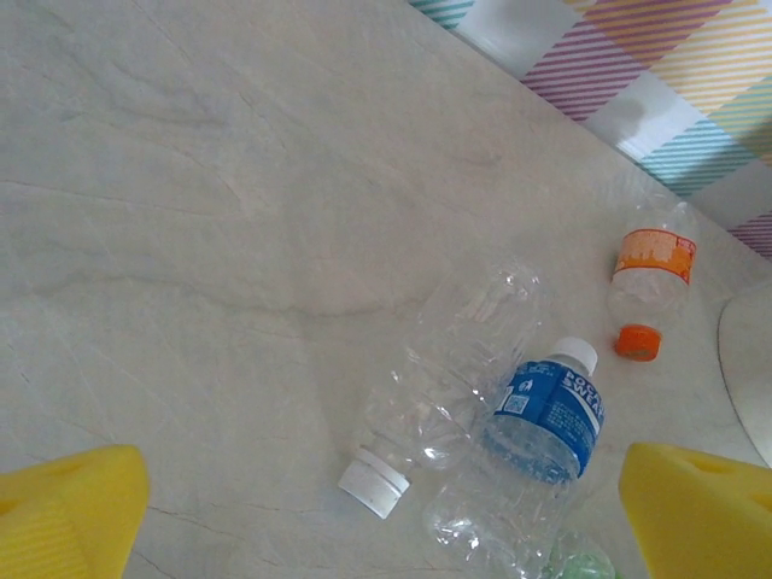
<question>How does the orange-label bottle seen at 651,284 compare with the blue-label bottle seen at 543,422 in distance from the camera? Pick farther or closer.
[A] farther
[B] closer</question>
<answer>A</answer>
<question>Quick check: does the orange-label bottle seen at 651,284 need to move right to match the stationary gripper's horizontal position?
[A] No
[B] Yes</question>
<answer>A</answer>
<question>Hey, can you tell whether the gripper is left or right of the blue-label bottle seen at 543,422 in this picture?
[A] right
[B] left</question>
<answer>B</answer>
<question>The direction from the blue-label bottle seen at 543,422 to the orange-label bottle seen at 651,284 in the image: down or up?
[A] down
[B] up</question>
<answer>B</answer>
